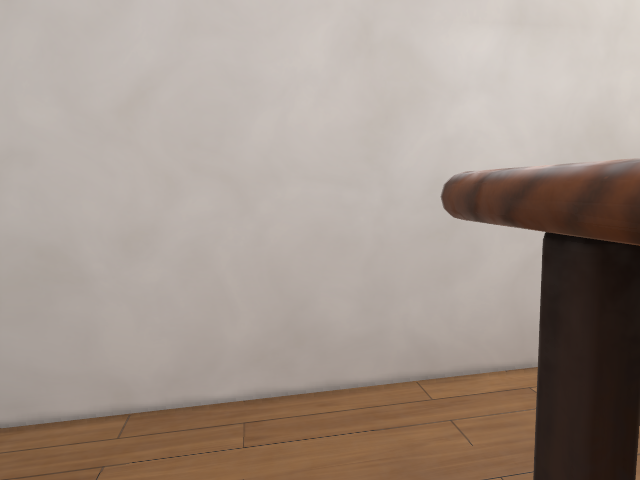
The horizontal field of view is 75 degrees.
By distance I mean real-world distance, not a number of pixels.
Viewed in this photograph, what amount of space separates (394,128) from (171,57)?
745mm

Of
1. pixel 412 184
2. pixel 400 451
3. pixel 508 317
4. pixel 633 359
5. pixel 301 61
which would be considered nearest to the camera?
pixel 633 359

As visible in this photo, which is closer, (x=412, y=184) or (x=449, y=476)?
(x=449, y=476)

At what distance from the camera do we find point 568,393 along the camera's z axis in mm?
335

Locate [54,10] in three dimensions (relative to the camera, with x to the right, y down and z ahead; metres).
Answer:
(-0.768, -0.664, 1.205)

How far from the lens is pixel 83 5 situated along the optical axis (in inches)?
47.88

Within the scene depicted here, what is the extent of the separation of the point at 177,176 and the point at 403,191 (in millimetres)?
756

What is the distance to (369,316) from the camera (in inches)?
58.67

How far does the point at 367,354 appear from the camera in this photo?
4.943 feet

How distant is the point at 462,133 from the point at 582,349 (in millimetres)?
1272

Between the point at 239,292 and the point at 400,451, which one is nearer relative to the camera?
the point at 400,451

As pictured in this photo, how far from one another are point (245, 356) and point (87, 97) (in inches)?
37.53

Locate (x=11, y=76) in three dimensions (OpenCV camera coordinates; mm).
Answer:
(-893, -473, 1206)

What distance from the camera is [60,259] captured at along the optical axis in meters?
1.288

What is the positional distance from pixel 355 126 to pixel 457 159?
0.388m

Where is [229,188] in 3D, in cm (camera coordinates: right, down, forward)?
(-29.3, -16.7, 135.1)

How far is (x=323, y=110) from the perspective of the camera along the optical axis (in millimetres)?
1374

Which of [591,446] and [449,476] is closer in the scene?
[591,446]

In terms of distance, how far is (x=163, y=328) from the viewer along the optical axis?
4.489 ft

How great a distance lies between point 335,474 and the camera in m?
1.062

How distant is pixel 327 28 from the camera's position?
1.345 metres

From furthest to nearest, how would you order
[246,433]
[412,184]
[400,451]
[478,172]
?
[412,184], [246,433], [400,451], [478,172]

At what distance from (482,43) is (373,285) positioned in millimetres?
921
